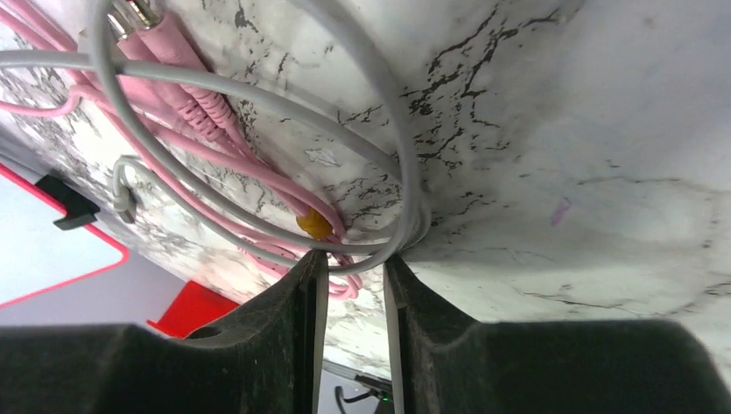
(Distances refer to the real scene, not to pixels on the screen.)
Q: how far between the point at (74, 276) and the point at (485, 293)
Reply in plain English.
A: Straight-line distance, the point at (74, 276) to the point at (485, 293): 47.8 centimeters.
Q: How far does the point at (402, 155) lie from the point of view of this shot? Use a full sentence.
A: Looking through the camera, the point at (402, 155) is about 9.2 centimeters away.
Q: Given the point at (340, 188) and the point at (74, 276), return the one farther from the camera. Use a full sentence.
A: In terms of distance to the camera, between the point at (340, 188) and the point at (74, 276) the larger belongs to the point at (74, 276).
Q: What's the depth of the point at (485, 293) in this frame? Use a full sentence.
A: Along the camera's viewing axis, the point at (485, 293) is 13.9 centimeters out.
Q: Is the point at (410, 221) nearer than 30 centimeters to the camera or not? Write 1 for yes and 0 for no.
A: 1
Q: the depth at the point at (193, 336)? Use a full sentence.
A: Seen from the camera, the point at (193, 336) lies at a depth of 6.9 centimeters.
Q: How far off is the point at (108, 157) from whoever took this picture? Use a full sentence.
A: Looking through the camera, the point at (108, 157) is about 22.2 centimeters away.
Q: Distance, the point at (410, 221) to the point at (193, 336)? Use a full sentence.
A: The actual distance between the point at (410, 221) and the point at (193, 336) is close to 6.4 centimeters.
